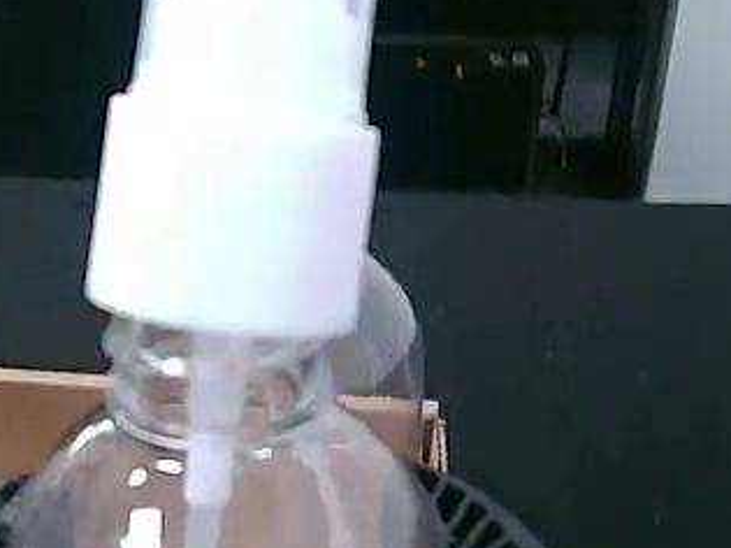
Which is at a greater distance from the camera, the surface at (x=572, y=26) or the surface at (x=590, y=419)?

the surface at (x=572, y=26)

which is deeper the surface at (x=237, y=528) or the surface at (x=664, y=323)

the surface at (x=664, y=323)

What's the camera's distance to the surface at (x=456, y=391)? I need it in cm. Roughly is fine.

28 centimetres

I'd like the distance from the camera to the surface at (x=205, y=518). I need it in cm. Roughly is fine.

10 centimetres

